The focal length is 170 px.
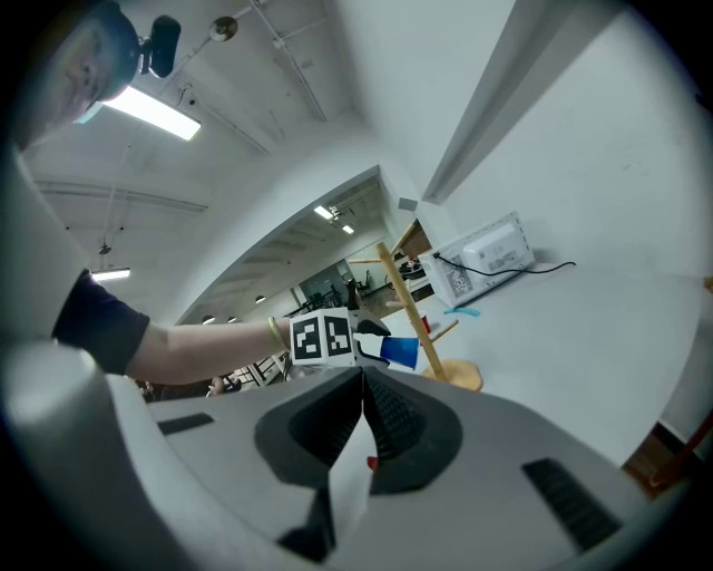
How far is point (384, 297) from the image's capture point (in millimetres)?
5216

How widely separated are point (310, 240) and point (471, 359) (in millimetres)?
5430

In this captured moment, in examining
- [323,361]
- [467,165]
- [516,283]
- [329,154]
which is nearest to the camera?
[323,361]

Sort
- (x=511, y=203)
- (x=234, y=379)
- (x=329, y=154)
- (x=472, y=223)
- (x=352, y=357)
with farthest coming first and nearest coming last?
(x=234, y=379)
(x=329, y=154)
(x=472, y=223)
(x=511, y=203)
(x=352, y=357)

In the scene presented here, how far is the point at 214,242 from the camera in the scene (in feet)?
7.249

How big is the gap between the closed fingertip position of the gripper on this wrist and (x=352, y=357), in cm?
13.7

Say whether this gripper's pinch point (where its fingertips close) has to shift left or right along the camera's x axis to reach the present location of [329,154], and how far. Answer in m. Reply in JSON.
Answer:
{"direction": "left", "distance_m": 0.428}

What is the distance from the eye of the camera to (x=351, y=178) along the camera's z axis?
5.977ft

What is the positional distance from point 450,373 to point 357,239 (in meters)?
5.097

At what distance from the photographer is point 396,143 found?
1.350m

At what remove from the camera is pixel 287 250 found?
4716mm

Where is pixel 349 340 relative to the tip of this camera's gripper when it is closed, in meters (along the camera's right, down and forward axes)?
(-0.015, 0.031, 0.132)

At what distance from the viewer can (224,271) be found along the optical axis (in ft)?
7.390

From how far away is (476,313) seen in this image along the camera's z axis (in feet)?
1.693

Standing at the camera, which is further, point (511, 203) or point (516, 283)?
point (511, 203)

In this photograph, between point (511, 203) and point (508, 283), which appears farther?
point (511, 203)

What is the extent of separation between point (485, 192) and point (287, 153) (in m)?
2.368

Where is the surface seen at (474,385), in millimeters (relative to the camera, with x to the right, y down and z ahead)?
(216, 201, 268)

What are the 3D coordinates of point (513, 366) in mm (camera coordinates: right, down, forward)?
(301, 168, 254)

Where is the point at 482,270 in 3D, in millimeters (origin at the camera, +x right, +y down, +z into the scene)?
(441, -47, 551)

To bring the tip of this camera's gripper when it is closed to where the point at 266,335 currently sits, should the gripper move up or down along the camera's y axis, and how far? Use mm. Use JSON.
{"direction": "down", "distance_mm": 34}

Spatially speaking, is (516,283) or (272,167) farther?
(272,167)

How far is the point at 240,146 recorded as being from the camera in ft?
5.223

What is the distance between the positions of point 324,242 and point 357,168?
12.014ft

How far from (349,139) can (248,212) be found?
5.528 ft

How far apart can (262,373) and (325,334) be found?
3460 mm

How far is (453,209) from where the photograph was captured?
4.458 feet
